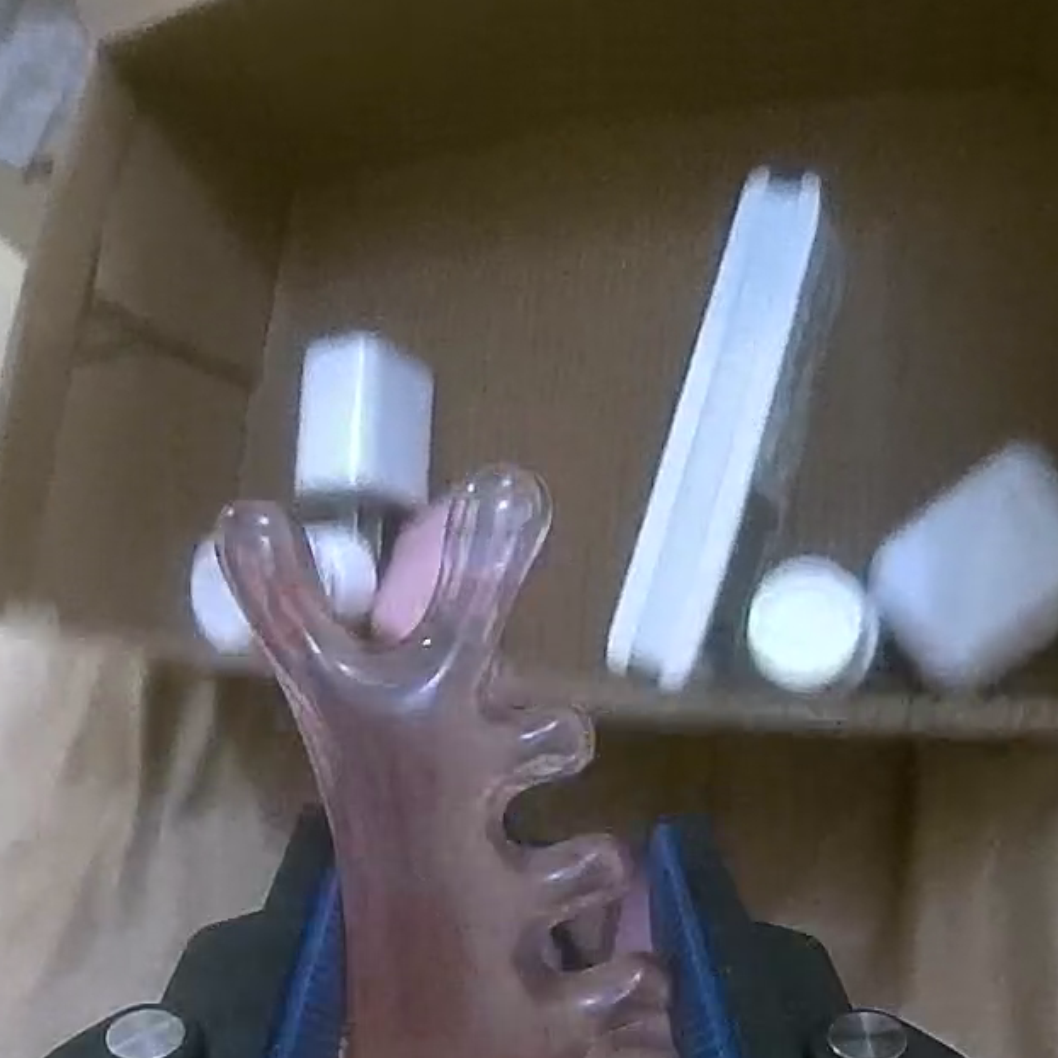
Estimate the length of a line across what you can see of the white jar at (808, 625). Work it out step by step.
Physical size ~ 2.8 cm
Edge pixels: (745, 625), (878, 625)
Size in pixels = 878 - 745 = 133 px
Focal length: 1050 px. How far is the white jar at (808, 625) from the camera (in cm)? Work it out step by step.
Depth = focal length * physical size / size in pixels = 1050 * 2.8 / 133 = 22.1 cm
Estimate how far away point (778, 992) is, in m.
0.09
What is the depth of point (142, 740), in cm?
32.8
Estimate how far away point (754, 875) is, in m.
0.23
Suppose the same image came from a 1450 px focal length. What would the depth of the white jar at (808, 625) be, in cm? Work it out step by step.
Depth = focal length * physical size / size in pixels = 1450 * 2.8 / 133 = 30.5 cm
